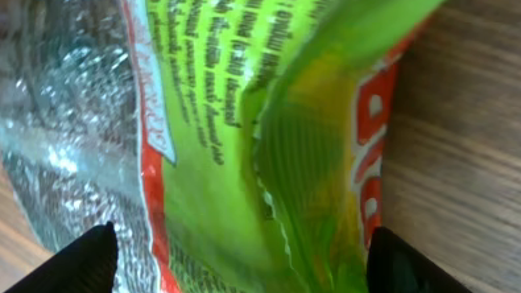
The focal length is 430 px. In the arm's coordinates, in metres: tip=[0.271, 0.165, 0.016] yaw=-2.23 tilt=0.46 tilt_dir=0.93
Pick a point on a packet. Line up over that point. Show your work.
Packet: pixel (187, 23)
Spot straight below the gripper: (240, 247)
Gap right in the image ≈ -0.007 m
Gap up in the image ≈ 0.051 m
Image right, in the arm's axes = (cos(yaw), sin(yaw)) = (cos(-2.23), sin(-2.23)) = (-0.612, -0.790)
Image up, in the arm's axes = (-sin(yaw), cos(yaw)) = (0.790, -0.612)
Move = gap right × image right + gap up × image up = -0.007 × (-0.612, -0.790) + 0.051 × (0.790, -0.612) = (0.045, -0.026) m
Goal = tip + move = (0.271, 0.165) + (0.045, -0.026) = (0.316, 0.139) m
Distance to move = √(0.045² + (-0.026)²) = 0.052 m
Lined up already (within 0.02 m)? 0.052 ≥ 0.02, so no
